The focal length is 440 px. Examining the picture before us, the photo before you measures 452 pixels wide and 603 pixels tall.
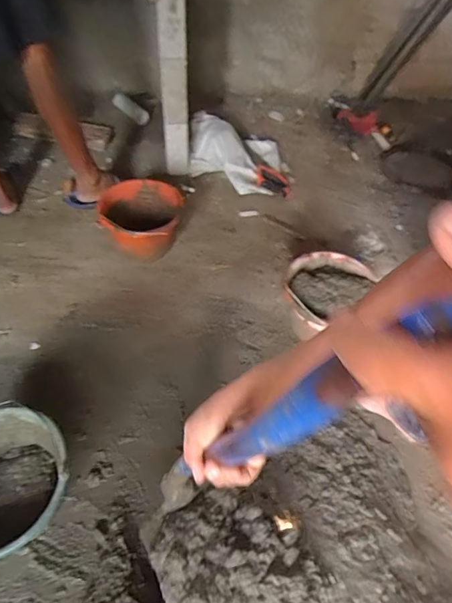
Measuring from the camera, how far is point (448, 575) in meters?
0.811

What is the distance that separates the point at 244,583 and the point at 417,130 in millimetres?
1637

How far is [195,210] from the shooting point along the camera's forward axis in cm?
141.5

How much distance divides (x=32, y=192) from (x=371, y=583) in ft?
4.493

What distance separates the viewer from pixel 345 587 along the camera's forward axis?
2.351 ft

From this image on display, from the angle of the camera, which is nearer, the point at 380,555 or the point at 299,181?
the point at 380,555

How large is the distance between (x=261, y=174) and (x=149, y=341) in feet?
2.359

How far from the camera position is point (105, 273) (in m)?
1.248

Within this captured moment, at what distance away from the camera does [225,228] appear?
4.607 ft

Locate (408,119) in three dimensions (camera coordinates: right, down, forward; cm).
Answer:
(71.1, -70.7, 171.5)

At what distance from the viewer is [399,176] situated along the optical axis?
1.560 m

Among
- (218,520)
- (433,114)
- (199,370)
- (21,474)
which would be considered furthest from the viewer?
(433,114)

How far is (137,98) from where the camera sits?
2.047m

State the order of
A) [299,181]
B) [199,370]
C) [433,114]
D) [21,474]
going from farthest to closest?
1. [433,114]
2. [299,181]
3. [199,370]
4. [21,474]

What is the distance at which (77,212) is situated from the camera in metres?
1.363

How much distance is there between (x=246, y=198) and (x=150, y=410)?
2.629ft

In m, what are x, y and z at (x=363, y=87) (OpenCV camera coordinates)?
(0.550, -0.853, 1.761)

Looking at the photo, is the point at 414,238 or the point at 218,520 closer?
the point at 218,520

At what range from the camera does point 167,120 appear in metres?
1.376

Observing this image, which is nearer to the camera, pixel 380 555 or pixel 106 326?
pixel 380 555

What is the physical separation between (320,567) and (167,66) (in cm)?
124.5

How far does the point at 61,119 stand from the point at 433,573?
1.300 meters

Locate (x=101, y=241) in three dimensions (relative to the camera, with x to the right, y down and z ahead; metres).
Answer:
(-0.376, -0.180, 1.328)
